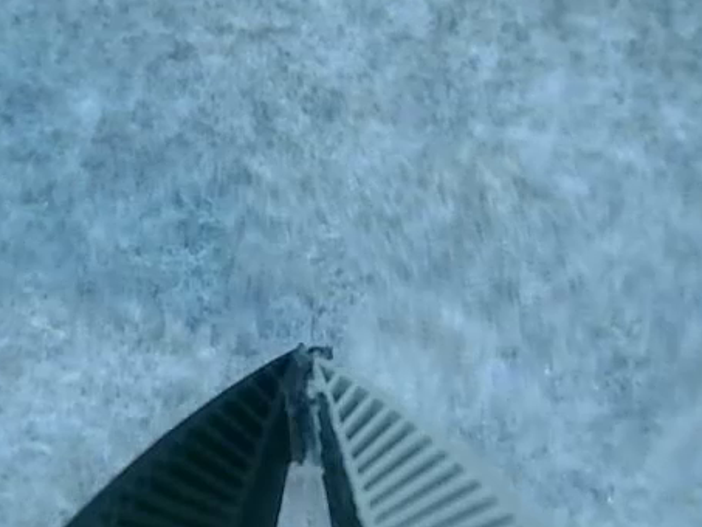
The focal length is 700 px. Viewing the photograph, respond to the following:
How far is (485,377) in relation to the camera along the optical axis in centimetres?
13.8

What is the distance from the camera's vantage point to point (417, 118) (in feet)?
0.391

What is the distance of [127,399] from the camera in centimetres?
14.3

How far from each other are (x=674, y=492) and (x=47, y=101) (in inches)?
5.68

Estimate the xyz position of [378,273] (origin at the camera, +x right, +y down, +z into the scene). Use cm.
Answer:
(0.5, 0.2, 13.0)

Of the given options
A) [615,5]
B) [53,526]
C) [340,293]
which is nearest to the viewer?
[615,5]

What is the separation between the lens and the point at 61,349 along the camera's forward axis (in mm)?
139

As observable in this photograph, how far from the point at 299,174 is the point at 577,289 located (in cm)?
5.5

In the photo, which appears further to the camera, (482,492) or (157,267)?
(157,267)

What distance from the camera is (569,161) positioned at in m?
0.121

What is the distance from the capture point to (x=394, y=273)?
0.427ft

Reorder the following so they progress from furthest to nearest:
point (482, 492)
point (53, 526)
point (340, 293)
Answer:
1. point (53, 526)
2. point (340, 293)
3. point (482, 492)

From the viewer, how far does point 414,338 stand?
135 mm

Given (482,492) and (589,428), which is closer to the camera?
(482,492)

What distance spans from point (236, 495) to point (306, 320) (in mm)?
45

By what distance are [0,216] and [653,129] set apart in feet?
0.382

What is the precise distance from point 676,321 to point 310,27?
8.6 centimetres

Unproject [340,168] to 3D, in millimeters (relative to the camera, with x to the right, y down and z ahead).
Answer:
(-2, -17, 123)

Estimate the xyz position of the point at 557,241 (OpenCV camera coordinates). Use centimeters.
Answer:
(3.7, -0.4, 12.7)

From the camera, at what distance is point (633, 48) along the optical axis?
0.114m

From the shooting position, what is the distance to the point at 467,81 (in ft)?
0.382

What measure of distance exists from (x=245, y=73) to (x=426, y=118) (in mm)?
31

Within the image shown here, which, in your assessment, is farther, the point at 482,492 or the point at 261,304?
the point at 261,304
